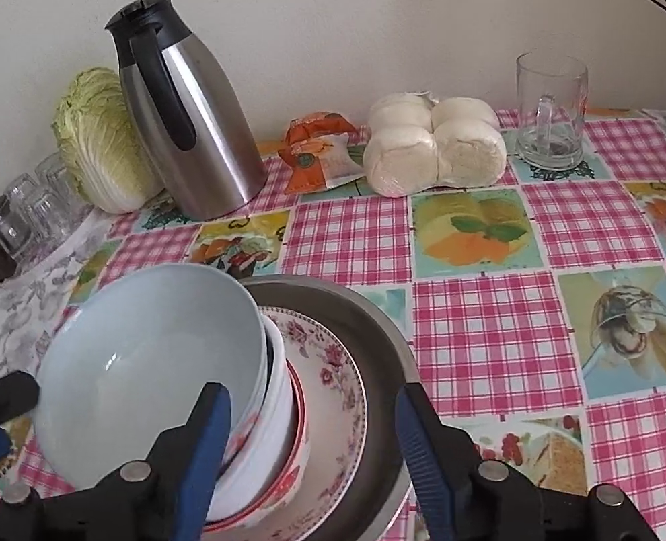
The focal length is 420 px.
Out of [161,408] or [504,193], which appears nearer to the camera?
[161,408]

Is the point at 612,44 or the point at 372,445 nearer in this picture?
the point at 372,445

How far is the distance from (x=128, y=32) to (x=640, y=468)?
0.580 meters

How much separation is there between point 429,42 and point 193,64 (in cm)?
31.8

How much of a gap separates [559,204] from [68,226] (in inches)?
26.20

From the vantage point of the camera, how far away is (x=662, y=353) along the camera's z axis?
0.785 ft

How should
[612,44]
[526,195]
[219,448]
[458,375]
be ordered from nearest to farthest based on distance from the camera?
[219,448] → [458,375] → [526,195] → [612,44]

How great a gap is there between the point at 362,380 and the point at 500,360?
11.8cm

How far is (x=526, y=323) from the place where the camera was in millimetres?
294

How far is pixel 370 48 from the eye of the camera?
0.512 m

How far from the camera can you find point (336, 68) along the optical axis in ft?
1.767

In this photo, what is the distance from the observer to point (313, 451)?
237 mm

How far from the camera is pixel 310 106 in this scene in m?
0.584

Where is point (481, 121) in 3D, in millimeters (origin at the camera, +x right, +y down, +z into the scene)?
(150, -151, 378)

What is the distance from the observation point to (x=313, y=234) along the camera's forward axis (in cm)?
41.8

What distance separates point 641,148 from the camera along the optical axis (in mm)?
403

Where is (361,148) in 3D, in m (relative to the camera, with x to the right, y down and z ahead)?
(0.035, -0.145, 0.476)

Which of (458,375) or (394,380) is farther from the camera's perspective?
(458,375)

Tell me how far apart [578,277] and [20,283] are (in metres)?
0.732

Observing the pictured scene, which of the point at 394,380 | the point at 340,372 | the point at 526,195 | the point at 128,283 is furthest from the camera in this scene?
the point at 526,195

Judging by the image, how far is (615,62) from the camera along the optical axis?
457mm

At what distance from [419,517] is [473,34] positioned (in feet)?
1.848

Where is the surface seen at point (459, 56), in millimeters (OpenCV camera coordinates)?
(181, -301, 507)
